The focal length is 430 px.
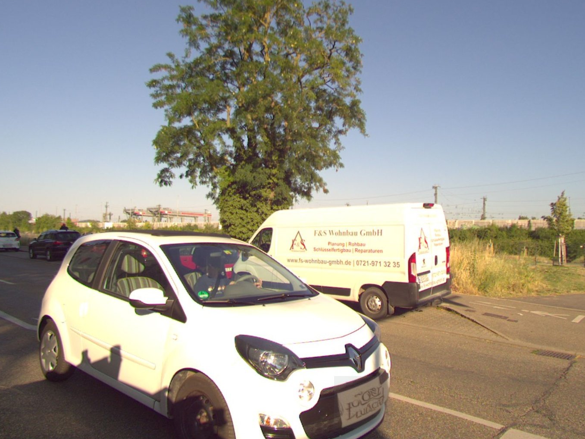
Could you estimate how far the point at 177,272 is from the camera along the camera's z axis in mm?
5061

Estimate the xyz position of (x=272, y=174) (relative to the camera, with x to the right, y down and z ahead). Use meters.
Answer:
(-0.97, -2.15, 20.90)

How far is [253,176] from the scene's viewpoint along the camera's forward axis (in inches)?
792

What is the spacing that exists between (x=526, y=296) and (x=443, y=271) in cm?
448

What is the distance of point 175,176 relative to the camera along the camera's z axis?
22677 mm

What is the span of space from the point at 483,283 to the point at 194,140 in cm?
1665

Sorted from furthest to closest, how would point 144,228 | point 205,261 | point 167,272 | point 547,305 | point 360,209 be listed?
point 547,305, point 360,209, point 167,272, point 205,261, point 144,228

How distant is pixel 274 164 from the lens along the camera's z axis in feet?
68.9

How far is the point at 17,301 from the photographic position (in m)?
9.07

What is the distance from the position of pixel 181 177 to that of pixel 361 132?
10527 millimetres

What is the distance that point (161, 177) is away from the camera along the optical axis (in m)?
21.9

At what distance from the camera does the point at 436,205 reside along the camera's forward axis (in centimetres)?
974

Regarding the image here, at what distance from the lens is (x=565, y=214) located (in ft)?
107

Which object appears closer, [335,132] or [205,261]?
[205,261]

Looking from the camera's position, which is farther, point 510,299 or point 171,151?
point 171,151

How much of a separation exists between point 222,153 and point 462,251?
14.9 meters

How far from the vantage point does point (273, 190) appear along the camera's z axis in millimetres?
21989

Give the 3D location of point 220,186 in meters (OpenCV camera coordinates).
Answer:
(-3.59, -1.61, 21.23)

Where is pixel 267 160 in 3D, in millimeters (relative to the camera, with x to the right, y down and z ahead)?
(-1245, -2781, 20863)

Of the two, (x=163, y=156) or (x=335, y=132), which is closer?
(x=163, y=156)

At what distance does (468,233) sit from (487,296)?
2401 mm

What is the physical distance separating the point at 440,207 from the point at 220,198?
14.0 meters

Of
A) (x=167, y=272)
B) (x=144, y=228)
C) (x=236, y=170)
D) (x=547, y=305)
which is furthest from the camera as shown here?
(x=236, y=170)
